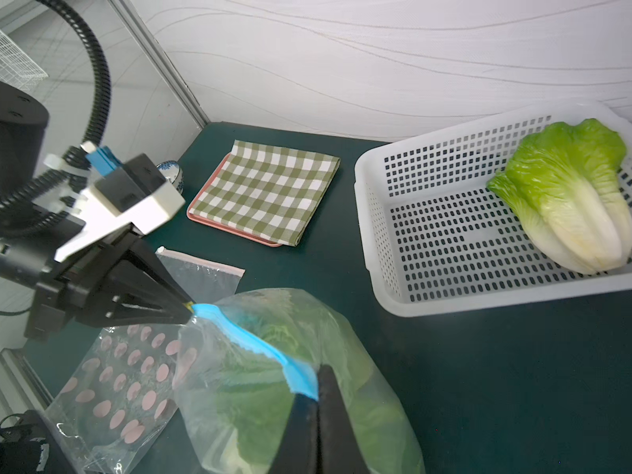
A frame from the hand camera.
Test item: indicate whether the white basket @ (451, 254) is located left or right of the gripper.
For the white basket @ (451, 254), it's right.

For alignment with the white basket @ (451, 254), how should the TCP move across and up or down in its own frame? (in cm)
It's 21.8 cm to the right and 13.2 cm down.

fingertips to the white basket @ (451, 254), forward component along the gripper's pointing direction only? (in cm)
That'd be 30.5 cm.

